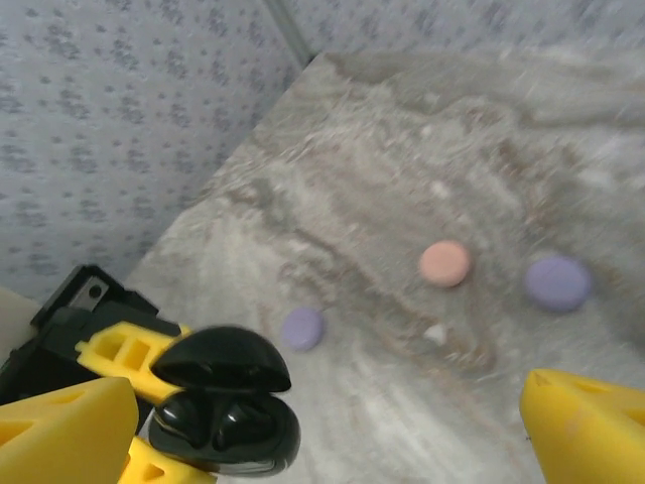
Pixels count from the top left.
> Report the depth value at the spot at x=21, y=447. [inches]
2.4in.
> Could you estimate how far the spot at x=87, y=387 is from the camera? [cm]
8.4cm.
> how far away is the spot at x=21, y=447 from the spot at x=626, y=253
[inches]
16.2in.
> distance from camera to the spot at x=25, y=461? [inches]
2.4in.
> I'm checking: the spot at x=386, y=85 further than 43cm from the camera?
Yes.
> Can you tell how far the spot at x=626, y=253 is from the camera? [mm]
335mm.
